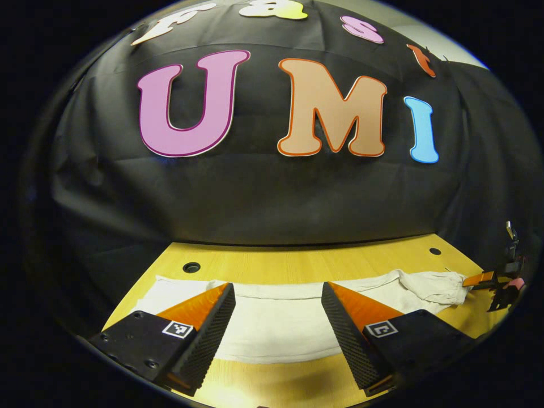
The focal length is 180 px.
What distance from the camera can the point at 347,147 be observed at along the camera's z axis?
0.421 metres

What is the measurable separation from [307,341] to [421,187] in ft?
2.079

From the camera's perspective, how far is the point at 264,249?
0.544 meters

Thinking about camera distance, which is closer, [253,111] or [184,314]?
[184,314]

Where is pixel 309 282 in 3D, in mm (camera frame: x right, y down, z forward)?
(92, 221, 404)

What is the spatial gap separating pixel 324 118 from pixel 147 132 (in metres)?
0.444

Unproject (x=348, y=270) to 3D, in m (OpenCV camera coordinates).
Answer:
(0.210, 0.206, 0.436)

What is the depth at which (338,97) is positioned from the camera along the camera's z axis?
14.15 inches

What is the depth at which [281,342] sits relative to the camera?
229mm

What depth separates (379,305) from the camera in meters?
0.089

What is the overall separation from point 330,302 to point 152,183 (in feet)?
1.621

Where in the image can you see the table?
(279,263)

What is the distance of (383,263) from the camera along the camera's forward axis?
17.24 inches

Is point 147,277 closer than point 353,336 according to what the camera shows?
No

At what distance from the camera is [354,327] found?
71mm

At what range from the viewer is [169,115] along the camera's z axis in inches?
13.21

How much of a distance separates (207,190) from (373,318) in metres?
0.441
